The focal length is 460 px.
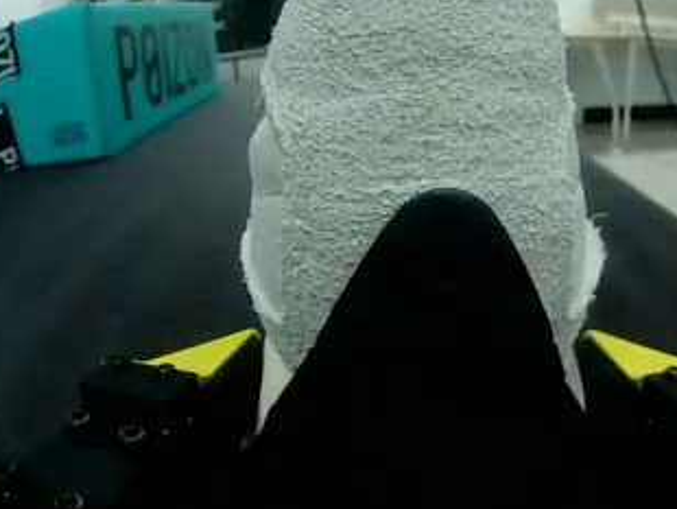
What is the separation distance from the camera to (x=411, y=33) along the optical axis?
78 mm

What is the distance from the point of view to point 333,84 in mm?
83

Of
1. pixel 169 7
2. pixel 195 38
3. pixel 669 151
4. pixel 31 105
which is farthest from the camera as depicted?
pixel 669 151

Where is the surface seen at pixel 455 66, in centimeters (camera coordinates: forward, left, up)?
(7.9, -2.1, 3.5)

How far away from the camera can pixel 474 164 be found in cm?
8.1

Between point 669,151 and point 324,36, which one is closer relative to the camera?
point 324,36

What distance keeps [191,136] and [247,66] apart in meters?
2.59

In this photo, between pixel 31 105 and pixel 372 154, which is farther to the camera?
pixel 31 105

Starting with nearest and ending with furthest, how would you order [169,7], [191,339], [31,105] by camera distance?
[191,339]
[31,105]
[169,7]

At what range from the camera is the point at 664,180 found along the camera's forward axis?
79.25 inches

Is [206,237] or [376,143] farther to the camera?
[206,237]

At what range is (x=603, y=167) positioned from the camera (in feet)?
0.91

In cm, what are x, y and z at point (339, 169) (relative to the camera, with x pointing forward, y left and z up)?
(8.5, 0.0, 1.6)

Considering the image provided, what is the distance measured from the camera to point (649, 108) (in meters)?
2.95

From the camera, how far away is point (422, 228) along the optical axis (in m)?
0.08

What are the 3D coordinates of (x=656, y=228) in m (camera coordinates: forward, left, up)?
(0.195, -0.160, 0.007)

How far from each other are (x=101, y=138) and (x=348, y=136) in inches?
16.52

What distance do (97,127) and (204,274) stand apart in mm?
295

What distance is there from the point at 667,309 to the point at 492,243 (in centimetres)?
11.8

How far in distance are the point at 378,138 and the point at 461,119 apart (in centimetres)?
1.6

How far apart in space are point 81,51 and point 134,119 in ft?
0.37

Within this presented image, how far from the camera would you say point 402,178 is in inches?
3.24

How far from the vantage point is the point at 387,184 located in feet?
0.27
